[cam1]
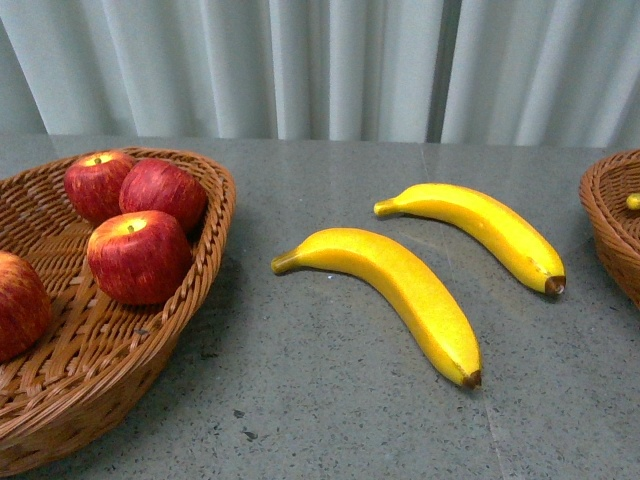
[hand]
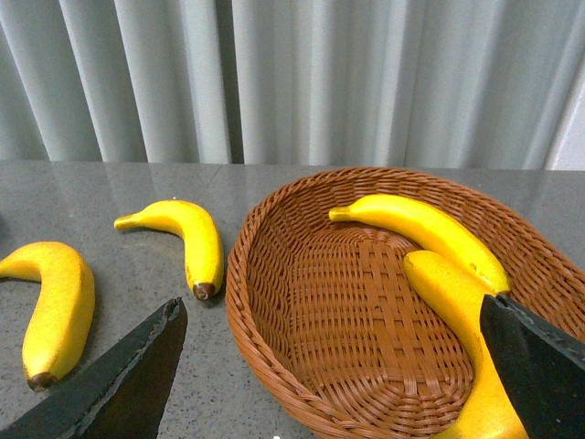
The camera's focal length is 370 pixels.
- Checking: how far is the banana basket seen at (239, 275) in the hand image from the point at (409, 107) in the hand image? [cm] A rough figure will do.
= 48
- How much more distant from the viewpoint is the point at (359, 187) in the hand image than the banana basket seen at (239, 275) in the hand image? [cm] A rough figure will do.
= 16
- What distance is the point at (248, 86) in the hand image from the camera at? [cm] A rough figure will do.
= 58
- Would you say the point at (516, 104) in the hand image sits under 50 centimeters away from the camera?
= no
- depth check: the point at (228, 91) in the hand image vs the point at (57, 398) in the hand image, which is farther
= point at (228, 91) in the hand image
